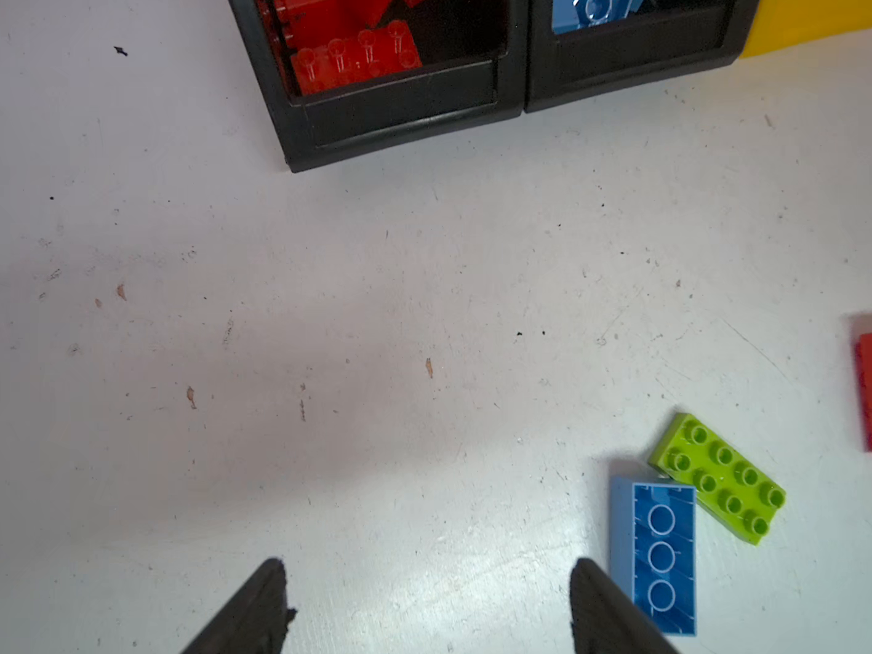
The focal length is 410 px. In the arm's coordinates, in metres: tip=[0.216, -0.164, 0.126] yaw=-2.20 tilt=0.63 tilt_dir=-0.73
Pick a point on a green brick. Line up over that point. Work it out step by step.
Green brick: pixel (718, 478)
Going straight down, the gripper lands at: (406, 497)
Offset right in the picture ≈ 0.159 m
Offset up in the picture ≈ 0.008 m
Picture right, in the arm's axes = (cos(yaw), sin(yaw)) = (cos(-2.20), sin(-2.20)) = (-0.589, -0.808)
Picture up, in the arm's axes = (-sin(yaw), cos(yaw)) = (0.808, -0.589)
Move = offset right · picture right + offset up · picture up = 0.159 · (-0.589, -0.808) + 0.008 · (0.808, -0.589) = (-0.087, -0.133) m
New position = tip + move = (0.216, -0.164) + (-0.087, -0.133) = (0.129, -0.297) m
Length of the move = √((-0.087)² + (-0.133)²) = 0.159 m
Lined up to begin with (within 0.02 m)? 0.159 ≥ 0.02, so no
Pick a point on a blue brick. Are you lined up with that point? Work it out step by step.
Blue brick: pixel (655, 558)
Going straight down, the gripper lands at: (406, 497)
Offset right in the picture ≈ 0.120 m
Offset up in the picture ≈ -0.025 m
Picture right, in the arm's axes = (cos(yaw), sin(yaw)) = (cos(-2.20), sin(-2.20)) = (-0.589, -0.808)
Picture up, in the arm's axes = (-sin(yaw), cos(yaw)) = (0.808, -0.589)
Move = offset right · picture right + offset up · picture up = 0.120 · (-0.589, -0.808) + (-0.025) · (0.808, -0.589) = (-0.091, -0.082) m
New position = tip + move = (0.216, -0.164) + (-0.091, -0.082) = (0.125, -0.246) m
Length of the move = √((-0.091)² + (-0.082)²) = 0.122 m
Lined up (within 0.02 m)? 0.122 ≥ 0.02, so no
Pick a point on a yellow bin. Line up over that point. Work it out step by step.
Yellow bin: pixel (831, 16)
Going straight down, the gripper lands at: (406, 497)
Offset right in the picture ≈ 0.222 m
Offset up in the picture ≈ 0.231 m
Picture right, in the arm's axes = (cos(yaw), sin(yaw)) = (cos(-2.20), sin(-2.20)) = (-0.589, -0.808)
Picture up, in the arm's axes = (-sin(yaw), cos(yaw)) = (0.808, -0.589)
Move = offset right · picture right + offset up · picture up = 0.222 · (-0.589, -0.808) + 0.231 · (0.808, -0.589) = (0.056, -0.315) m
New position = tip + move = (0.216, -0.164) + (0.056, -0.315) = (0.272, -0.479) m
Length of the move = √(0.056² + (-0.315)²) = 0.320 m
Lined up to begin with (within 0.02 m)? 0.320 ≥ 0.02, so no
